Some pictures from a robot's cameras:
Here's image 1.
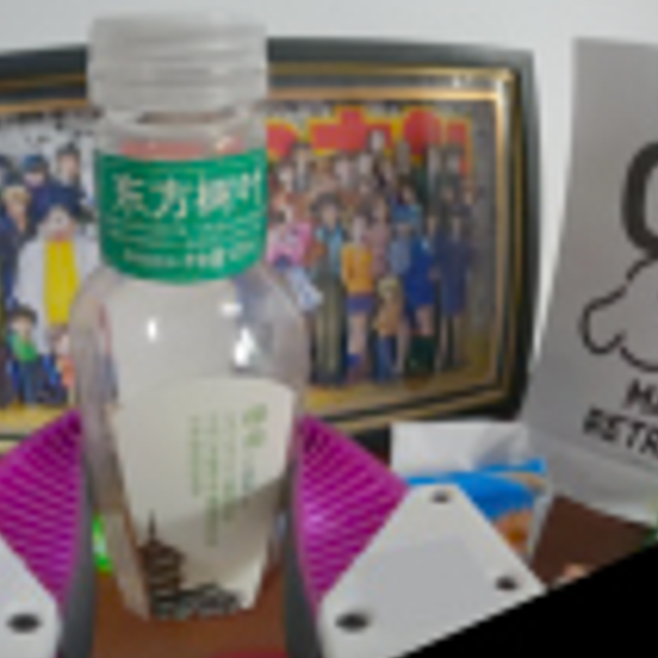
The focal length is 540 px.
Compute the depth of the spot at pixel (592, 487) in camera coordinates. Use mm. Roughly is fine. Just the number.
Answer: 394
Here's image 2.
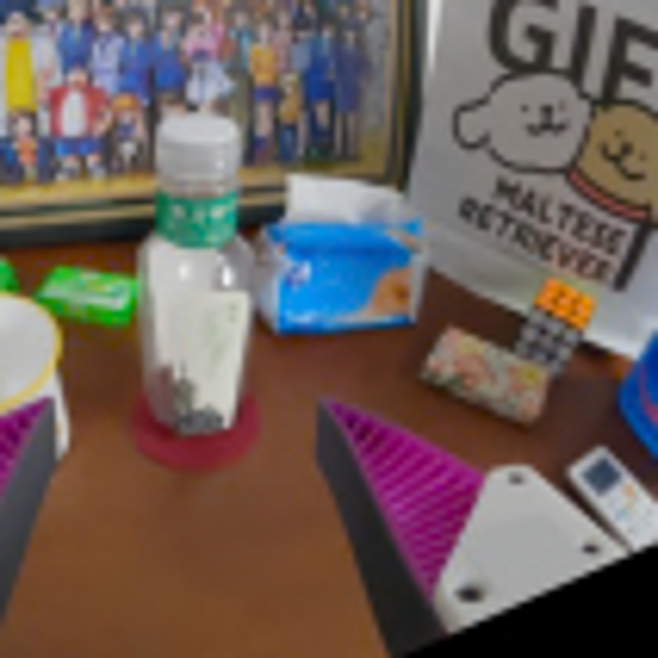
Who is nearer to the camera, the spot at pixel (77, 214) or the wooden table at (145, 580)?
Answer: wooden table at (145, 580)
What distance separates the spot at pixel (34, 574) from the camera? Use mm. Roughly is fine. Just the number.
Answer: 251
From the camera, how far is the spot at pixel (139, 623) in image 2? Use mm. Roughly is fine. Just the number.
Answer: 249
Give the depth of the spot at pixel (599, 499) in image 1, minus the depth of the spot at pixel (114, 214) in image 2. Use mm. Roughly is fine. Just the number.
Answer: -81
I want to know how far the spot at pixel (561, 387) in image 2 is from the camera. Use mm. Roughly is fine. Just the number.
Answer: 440
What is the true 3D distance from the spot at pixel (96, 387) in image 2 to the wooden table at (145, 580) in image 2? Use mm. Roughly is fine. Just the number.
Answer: 155
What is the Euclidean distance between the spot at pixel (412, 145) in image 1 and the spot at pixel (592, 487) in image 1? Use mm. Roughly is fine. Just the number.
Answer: 330
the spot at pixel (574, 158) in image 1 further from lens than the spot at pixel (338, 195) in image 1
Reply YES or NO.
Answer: NO
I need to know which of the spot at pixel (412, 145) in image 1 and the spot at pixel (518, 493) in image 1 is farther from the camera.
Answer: spot at pixel (412, 145) in image 1
